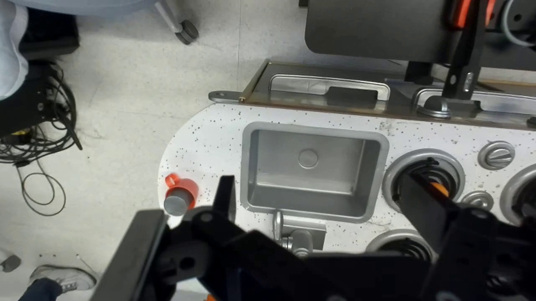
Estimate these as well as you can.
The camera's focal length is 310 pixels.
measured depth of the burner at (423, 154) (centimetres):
51.7
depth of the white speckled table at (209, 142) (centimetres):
55.2
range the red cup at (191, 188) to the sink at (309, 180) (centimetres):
23.6
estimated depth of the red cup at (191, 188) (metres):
0.567
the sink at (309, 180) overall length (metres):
0.255
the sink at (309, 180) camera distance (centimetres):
63.5
